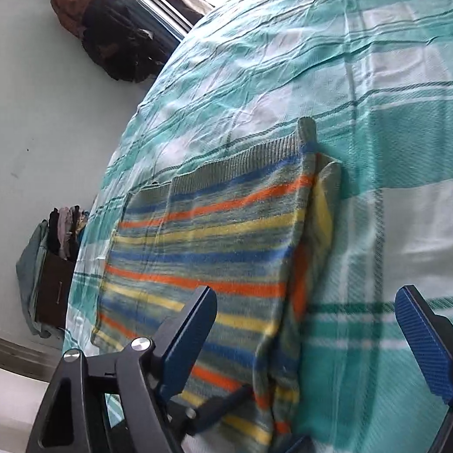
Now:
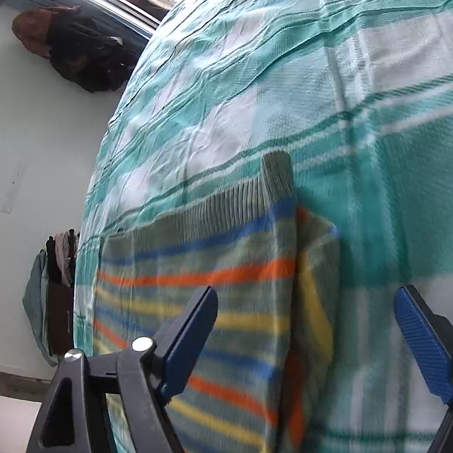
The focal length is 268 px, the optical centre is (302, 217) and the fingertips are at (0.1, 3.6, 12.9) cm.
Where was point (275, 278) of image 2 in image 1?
[298, 187]
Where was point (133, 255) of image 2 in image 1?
[168, 199]
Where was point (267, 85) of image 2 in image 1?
[301, 84]
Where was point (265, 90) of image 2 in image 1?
[299, 87]
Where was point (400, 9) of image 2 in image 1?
[401, 41]
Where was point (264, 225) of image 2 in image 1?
[293, 160]
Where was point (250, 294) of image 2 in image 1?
[278, 202]
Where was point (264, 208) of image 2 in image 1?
[295, 150]
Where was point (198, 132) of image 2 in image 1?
[241, 112]
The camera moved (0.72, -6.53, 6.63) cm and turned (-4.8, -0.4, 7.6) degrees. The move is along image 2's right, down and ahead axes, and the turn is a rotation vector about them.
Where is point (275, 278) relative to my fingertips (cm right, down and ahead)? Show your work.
Match in image 1: (298, 187)
Lens distortion: small
Corrected for the turn = (298, 187) rotated by (4.8, 0.4, -7.6) degrees = (294, 165)
Disparity in y = 165 - 278 = -113 px
Pixels from centre = 165 - 217 = -52 px
Depth = (focal length · move down - pixels from centre · move ahead) / disparity = (268 · (-6.53) - (-52) · 6.63) / (-113) = (-1750.04 - (-344.76)) / (-113) = -1405.28 / (-113) = 12.4 cm
Right of the camera = (x - centre x) · depth / focal length = (275 - 302) · 12.4 / 268 = -1.2 cm
Down from the camera = (y - centre y) · depth / focal length = (278 - 217) · 12.4 / 268 = 2.8 cm
From the fingertips = (right, down, depth) - fingertips = (-1.2, 2.8, 12.4) - (0.1, 3.6, 12.9) = (-1.3, -0.8, -0.5) cm
Would the fingertips close on that exact spot? yes
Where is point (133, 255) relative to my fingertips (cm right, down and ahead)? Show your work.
Match in image 1: (168, 199)
Lens distortion: too large to triangulate
Depth by eye ≈ 23.6 cm
Right of the camera ≈ -17.6 cm
Down from the camera ≈ 4.0 cm
From the fingertips = (right, down, depth) - fingertips = (-17.6, 4.0, 23.6) - (0.1, 3.6, 12.9) = (-17.7, 0.4, 10.7) cm
Would the fingertips close on that exact spot? no
